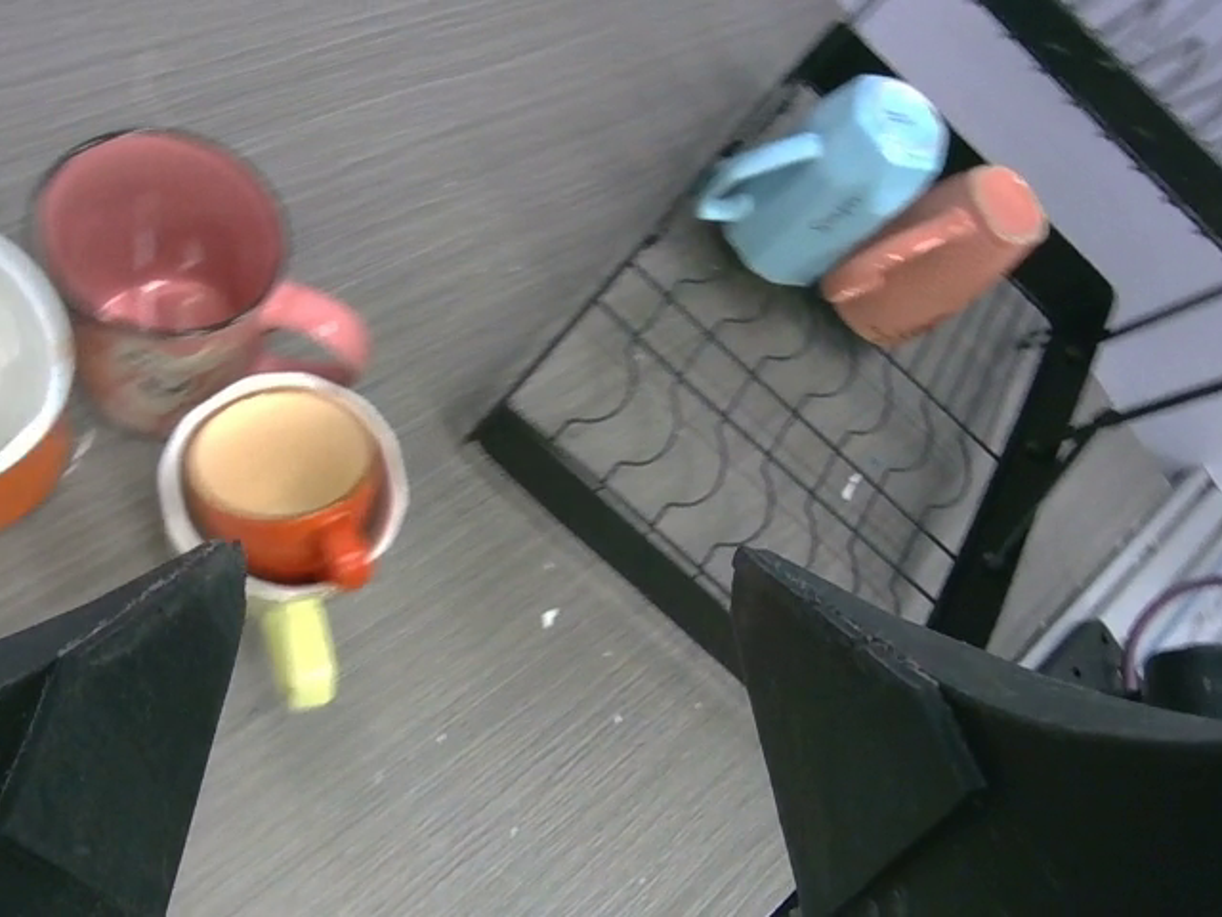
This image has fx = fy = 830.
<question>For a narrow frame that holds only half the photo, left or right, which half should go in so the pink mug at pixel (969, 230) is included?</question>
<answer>Right</answer>
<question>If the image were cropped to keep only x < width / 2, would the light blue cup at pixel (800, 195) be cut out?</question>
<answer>Yes</answer>
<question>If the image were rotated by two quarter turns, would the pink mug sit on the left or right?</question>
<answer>Left</answer>
